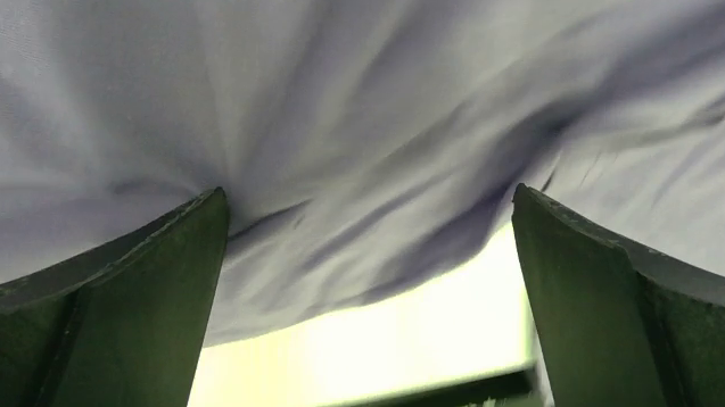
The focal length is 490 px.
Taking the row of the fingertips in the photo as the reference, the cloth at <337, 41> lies above it.
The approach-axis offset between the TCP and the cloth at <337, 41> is 30 mm.
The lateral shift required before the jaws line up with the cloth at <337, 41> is 9 mm to the left.
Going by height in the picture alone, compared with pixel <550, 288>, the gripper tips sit higher.
